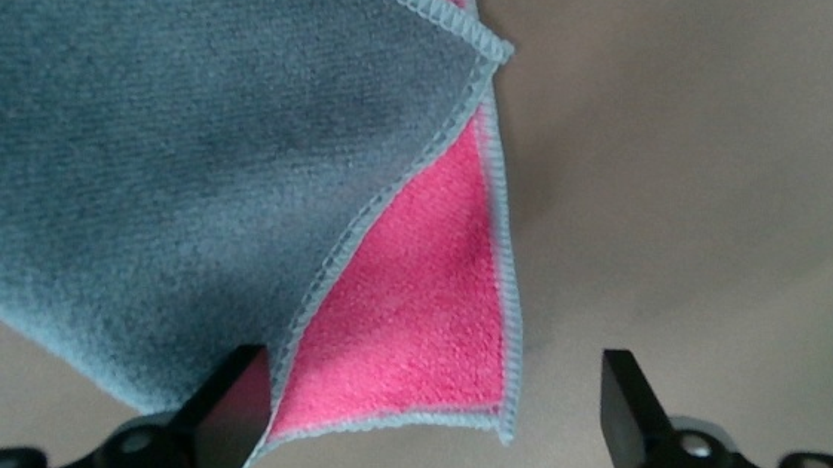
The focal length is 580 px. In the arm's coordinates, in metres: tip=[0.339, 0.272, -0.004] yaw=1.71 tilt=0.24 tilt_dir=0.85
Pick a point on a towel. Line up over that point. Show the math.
Towel: pixel (226, 82)
Spot straight below the gripper: (440, 361)
Error right in the image: about -0.047 m
Error up in the image: about 0.083 m
Image right, in the arm's axes = (cos(yaw), sin(yaw)) = (cos(1.71), sin(1.71)) = (-0.139, 0.990)
Image up, in the arm's axes = (-sin(yaw), cos(yaw)) = (-0.990, -0.139)
Move = error right * image right + error up * image up = -0.047 * (-0.139, 0.990) + 0.083 * (-0.990, -0.139) = (-0.076, -0.058) m
New position = tip + move = (0.339, 0.272) + (-0.076, -0.058) = (0.263, 0.214) m
Distance to move = sqrt((-0.076)^2 + (-0.058)^2) = 0.096 m
Lined up already (within 0.02 m)? 0.096 >= 0.02, so no
